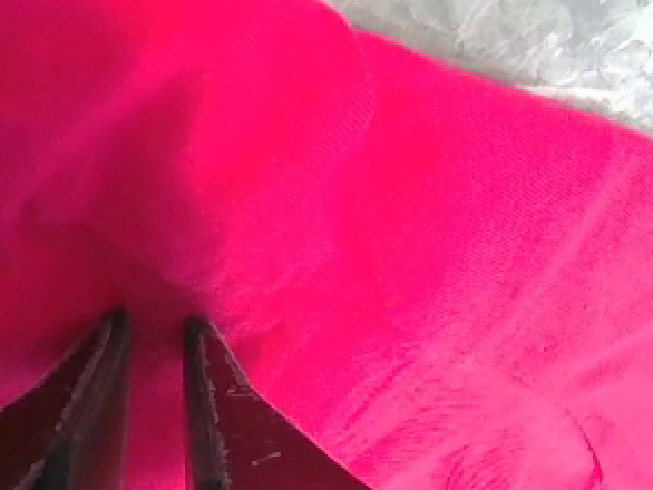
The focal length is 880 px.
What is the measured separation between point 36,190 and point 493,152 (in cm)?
8.4

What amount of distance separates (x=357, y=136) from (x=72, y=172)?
4.8cm

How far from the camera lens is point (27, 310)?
13.3 centimetres

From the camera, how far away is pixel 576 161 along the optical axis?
17.7cm

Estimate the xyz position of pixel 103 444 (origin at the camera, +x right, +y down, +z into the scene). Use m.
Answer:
(-0.030, 0.027, 0.116)

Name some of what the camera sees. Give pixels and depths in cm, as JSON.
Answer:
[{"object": "cloth", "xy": [148, 139], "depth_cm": 12.6}]

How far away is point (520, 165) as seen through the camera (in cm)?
16.9

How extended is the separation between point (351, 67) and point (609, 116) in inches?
2.58

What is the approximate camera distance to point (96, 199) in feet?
0.425

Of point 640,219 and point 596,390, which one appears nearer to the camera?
point 640,219

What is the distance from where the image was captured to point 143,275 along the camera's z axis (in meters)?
0.141

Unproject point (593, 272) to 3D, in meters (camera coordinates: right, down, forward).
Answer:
(0.057, 0.006, 0.200)

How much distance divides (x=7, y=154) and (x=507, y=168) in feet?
0.304

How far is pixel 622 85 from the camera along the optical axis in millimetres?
175

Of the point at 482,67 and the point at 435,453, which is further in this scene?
the point at 435,453

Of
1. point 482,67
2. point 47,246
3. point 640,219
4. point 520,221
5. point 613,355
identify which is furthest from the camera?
point 613,355

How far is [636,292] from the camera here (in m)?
0.214

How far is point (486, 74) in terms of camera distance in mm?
156
